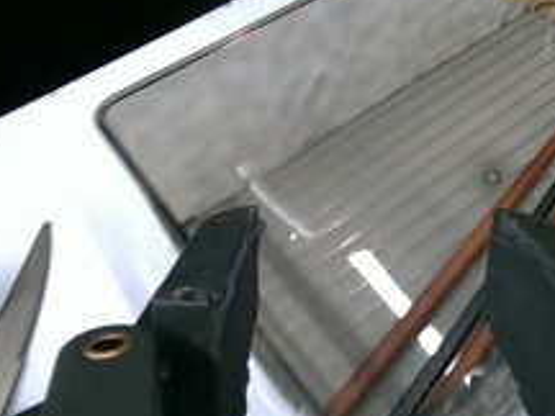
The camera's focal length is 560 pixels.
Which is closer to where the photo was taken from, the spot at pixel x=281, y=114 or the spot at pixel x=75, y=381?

spot at pixel x=75, y=381

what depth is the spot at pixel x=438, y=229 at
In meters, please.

0.231

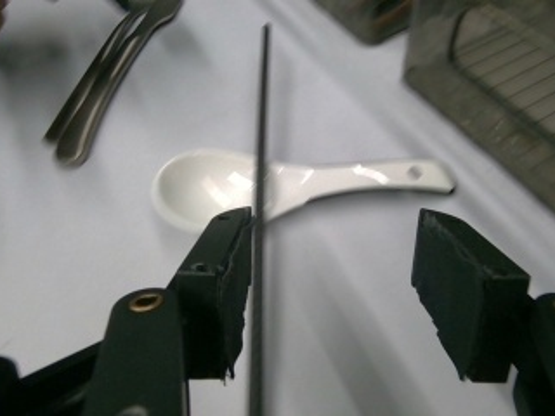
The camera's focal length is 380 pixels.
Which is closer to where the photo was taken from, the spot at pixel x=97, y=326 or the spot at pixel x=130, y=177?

spot at pixel x=97, y=326

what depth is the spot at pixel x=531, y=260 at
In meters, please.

0.148

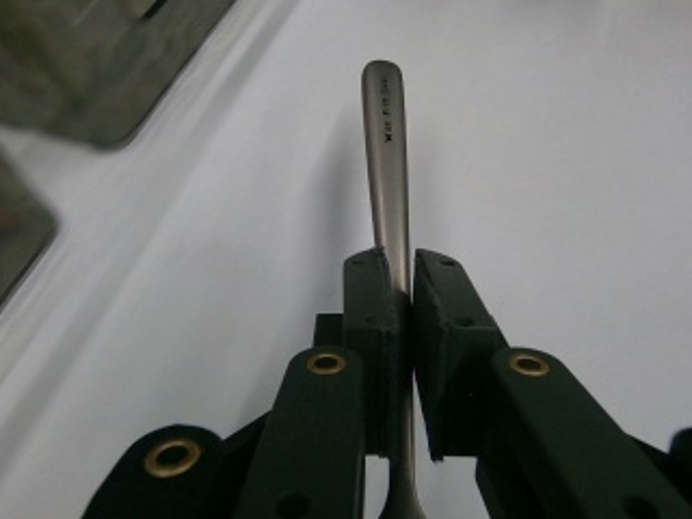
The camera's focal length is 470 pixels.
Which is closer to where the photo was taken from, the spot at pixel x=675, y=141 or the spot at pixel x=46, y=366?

spot at pixel x=46, y=366

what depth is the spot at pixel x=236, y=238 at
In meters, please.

0.165

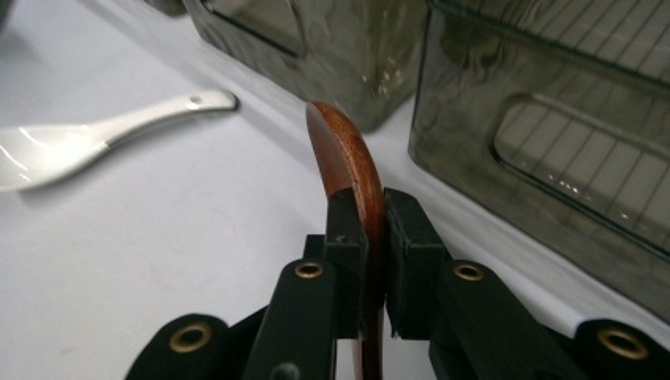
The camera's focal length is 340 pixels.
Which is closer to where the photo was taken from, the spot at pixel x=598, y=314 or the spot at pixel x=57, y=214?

spot at pixel x=598, y=314

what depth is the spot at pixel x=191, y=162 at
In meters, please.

0.177

